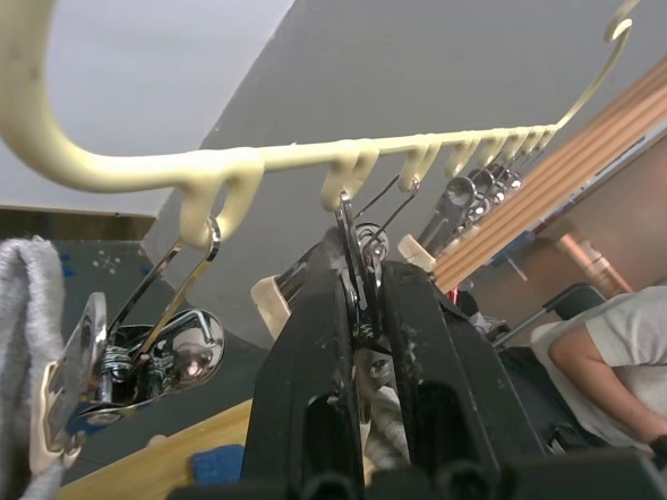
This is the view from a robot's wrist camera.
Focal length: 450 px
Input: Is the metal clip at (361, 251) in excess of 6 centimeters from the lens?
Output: yes
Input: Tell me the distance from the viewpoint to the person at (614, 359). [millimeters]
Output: 972 millimeters
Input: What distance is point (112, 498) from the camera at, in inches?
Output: 9.9 inches
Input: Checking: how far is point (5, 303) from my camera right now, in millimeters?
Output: 115 millimeters
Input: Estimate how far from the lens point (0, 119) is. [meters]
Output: 0.064 meters
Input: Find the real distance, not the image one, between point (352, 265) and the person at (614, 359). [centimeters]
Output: 108.9 centimeters
